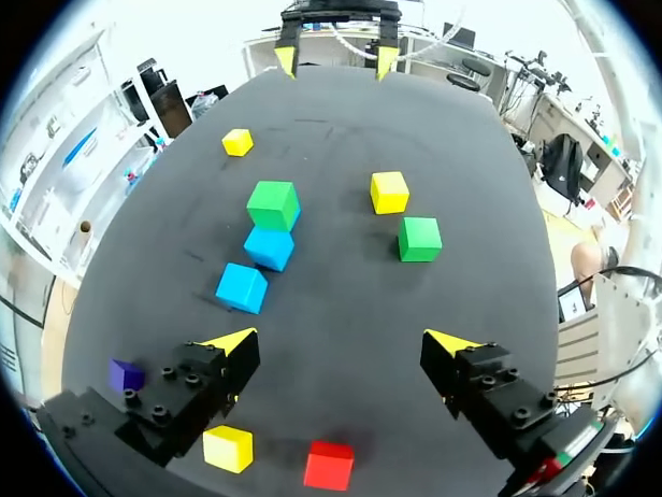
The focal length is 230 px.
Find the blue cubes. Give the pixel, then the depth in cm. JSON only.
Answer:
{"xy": [242, 287], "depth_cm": 16.2}

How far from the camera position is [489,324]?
6.36 inches

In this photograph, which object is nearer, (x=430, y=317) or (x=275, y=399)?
(x=275, y=399)

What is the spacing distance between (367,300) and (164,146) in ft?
4.878

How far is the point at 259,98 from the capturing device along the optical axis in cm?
40.5

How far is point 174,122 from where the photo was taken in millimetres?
1196

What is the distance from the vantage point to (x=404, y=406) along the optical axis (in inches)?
5.41

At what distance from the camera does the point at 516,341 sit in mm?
149

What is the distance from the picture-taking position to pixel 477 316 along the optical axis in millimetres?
167

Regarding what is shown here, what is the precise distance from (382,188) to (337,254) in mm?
74

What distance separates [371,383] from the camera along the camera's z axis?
0.149 m

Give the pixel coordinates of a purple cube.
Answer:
[126, 373]

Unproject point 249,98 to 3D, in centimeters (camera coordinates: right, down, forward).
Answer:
(-19.0, -34.4, 41.3)

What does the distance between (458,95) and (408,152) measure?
361 millimetres

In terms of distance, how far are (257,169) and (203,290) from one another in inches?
6.57

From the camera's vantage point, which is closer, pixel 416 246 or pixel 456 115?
pixel 416 246

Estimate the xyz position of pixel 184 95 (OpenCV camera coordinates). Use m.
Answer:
(-1.459, -1.501, 1.486)

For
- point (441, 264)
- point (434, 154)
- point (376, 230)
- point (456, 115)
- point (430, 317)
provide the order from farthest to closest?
point (456, 115), point (434, 154), point (376, 230), point (441, 264), point (430, 317)

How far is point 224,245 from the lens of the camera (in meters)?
0.218
